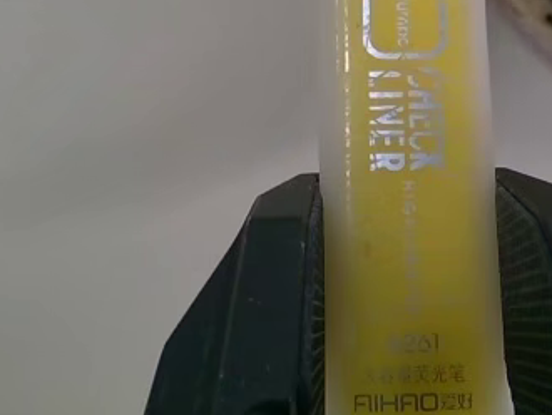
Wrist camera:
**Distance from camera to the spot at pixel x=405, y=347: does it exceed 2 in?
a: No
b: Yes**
b

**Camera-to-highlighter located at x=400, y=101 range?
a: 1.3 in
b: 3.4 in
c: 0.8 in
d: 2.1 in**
b

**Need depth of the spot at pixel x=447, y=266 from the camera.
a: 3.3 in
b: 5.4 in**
a

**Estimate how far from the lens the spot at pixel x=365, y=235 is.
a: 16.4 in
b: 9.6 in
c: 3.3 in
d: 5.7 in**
c

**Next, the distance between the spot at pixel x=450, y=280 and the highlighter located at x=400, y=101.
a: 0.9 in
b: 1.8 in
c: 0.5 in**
a

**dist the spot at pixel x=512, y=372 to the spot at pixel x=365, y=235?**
1.0 in

